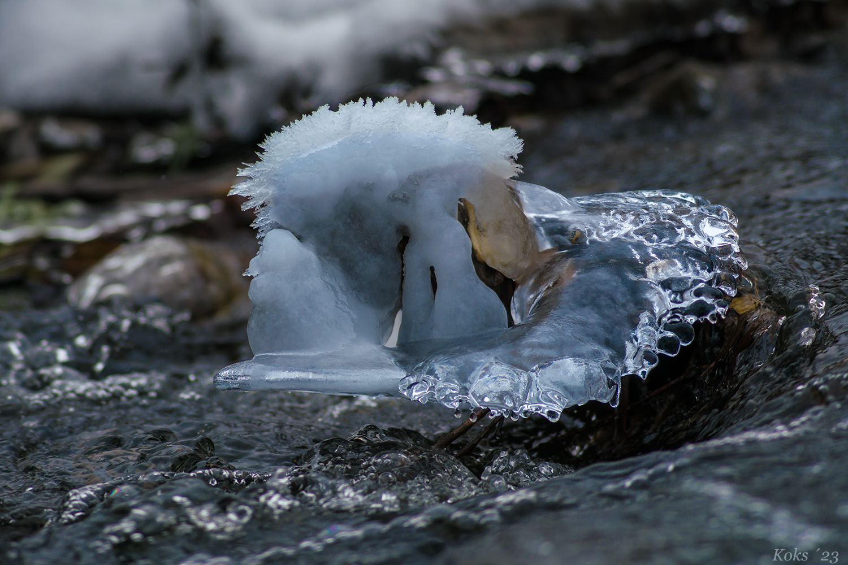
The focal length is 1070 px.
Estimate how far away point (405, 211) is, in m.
0.336
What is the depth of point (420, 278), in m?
0.344
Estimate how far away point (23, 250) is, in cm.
84.7
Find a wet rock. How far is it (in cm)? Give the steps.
Pixel: (164, 276)
Opposite edges: (71, 285), (239, 274)
Span in pixels = sqrt((239 - 71)^2 + (285 - 274)^2) = 168 px
True span: about 11.0 cm
Distance from the camera = focal length * true span / span in pixels = 1070 * 11.0 / 168 = 70.1 cm
